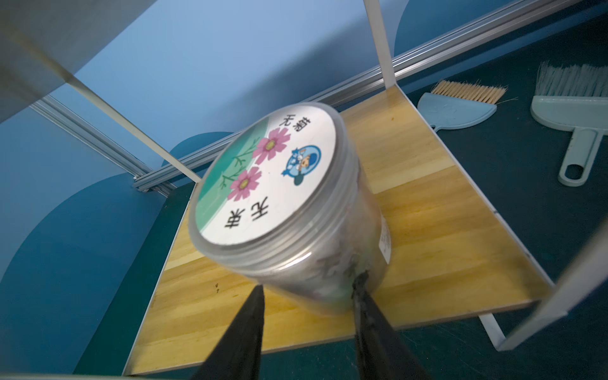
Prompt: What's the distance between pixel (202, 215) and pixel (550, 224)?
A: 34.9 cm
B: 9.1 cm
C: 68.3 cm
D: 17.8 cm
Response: A: 34.9 cm

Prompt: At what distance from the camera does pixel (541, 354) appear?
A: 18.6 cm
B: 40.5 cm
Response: A: 18.6 cm

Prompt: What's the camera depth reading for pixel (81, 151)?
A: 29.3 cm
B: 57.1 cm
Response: B: 57.1 cm

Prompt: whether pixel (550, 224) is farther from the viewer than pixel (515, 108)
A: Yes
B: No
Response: B: No

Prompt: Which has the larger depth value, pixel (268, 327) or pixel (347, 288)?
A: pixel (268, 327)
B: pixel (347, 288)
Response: A: pixel (268, 327)

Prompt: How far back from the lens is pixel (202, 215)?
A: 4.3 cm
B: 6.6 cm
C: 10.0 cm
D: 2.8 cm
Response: C: 10.0 cm

